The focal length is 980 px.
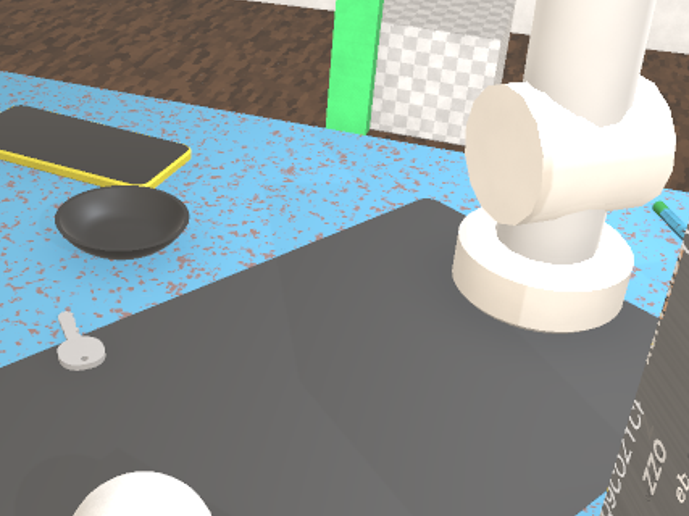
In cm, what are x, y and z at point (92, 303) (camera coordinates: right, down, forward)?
(-14.1, 2.6, 54.1)

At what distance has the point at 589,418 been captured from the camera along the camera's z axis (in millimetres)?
496

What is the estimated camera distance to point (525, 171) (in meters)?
0.512

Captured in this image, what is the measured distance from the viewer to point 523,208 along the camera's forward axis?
0.519m

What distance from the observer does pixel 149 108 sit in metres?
0.774

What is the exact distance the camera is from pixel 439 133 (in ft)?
7.420

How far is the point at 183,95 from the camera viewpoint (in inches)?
93.82

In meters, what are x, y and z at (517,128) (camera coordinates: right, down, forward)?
(0.090, -0.068, 0.513)

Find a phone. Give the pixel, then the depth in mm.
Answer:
(75, 147), 686 mm

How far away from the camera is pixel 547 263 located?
552 mm

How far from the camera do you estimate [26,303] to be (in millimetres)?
536

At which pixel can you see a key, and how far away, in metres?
(78, 347), 0.501 metres
